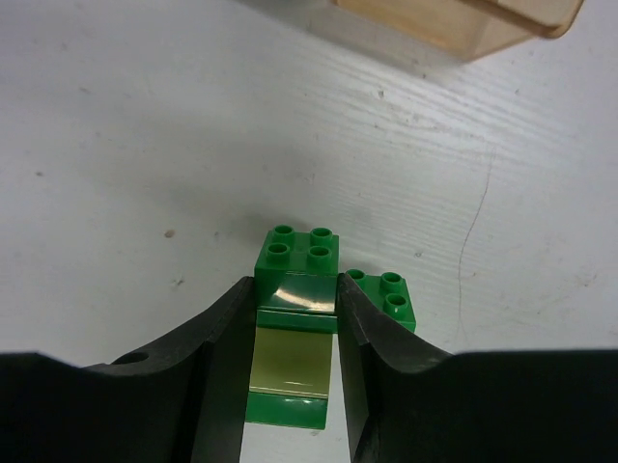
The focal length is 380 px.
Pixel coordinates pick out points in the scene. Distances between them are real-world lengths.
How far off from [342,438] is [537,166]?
187 millimetres

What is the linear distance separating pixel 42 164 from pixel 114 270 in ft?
0.206

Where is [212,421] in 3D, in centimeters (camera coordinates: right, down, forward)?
(-2.1, 4.0, 8.2)

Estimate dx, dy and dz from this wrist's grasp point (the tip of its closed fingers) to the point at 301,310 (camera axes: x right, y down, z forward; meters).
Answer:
(0.002, 0.010, -0.004)

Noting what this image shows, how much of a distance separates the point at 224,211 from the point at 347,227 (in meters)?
0.063

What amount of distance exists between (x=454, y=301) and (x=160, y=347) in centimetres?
16.6

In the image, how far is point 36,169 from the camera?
0.618ft

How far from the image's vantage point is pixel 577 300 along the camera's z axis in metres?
0.206

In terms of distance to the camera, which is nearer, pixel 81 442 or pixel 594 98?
pixel 81 442

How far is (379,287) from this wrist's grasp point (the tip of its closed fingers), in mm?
41

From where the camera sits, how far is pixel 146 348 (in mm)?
82

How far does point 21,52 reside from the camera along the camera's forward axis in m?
0.175

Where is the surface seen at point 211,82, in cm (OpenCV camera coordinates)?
(-4.6, -7.1, 17.8)

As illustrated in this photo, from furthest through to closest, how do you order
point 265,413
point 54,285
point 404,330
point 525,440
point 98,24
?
point 54,285
point 98,24
point 265,413
point 404,330
point 525,440

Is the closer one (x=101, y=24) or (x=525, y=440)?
(x=525, y=440)

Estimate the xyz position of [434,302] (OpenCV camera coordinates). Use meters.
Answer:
(0.067, 0.037, 0.206)

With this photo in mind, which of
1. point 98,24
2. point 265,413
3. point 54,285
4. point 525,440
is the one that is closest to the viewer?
point 525,440

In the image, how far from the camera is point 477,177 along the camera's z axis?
189mm

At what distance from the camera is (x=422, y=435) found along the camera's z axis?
0.048m

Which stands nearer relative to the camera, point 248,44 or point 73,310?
point 248,44

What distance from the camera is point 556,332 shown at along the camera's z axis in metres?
0.210

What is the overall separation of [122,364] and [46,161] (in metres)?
0.163

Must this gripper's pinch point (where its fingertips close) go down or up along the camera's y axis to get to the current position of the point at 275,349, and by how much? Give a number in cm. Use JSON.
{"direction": "down", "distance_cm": 2.5}

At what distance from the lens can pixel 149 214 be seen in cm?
19.4

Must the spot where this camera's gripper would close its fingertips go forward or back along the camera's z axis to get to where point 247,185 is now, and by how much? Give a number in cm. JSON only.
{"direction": "forward", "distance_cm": 4.1}

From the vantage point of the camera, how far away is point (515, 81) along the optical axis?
0.178 meters

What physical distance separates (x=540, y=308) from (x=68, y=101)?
0.264 m
